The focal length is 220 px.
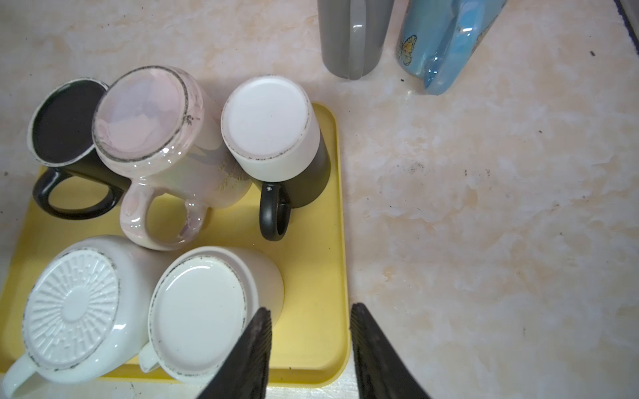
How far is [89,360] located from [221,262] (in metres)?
0.10

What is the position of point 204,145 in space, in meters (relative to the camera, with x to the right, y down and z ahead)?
(-0.078, -0.031, 0.166)

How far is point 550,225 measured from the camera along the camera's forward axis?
21.7 cm

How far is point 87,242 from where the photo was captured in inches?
6.67

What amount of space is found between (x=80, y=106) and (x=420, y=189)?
0.33 m

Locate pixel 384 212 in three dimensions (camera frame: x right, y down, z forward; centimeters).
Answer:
(7.9, 2.3, 23.7)

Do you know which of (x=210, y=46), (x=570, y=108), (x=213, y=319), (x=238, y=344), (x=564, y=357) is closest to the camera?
(x=238, y=344)

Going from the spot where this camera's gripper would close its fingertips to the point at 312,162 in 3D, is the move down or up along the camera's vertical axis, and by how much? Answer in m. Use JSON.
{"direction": "up", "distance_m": 0.071}

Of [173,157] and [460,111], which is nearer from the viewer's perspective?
[173,157]

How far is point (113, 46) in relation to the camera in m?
0.35

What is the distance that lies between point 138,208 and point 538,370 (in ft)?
1.13

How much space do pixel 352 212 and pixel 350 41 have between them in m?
0.15

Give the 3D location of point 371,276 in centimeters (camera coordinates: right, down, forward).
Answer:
(6.2, 8.1, 22.3)

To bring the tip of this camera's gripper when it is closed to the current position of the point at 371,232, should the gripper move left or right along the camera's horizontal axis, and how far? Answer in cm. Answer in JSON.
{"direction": "right", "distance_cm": 6.5}

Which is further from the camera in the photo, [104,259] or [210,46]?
[210,46]

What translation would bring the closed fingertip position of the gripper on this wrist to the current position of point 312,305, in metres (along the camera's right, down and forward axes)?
(0.003, 0.056, 0.124)

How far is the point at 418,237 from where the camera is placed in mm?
227

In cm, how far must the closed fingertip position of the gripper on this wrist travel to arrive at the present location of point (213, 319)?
9.1

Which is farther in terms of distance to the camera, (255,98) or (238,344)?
(255,98)

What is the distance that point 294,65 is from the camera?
0.30m

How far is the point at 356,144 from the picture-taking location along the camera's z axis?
0.26m

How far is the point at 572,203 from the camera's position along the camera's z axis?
22.0cm

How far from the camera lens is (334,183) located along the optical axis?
248mm

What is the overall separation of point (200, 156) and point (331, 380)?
20.4cm

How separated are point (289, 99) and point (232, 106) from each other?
4.3cm

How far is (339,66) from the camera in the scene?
27.1cm

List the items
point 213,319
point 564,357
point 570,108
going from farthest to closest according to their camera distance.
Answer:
1. point 570,108
2. point 564,357
3. point 213,319
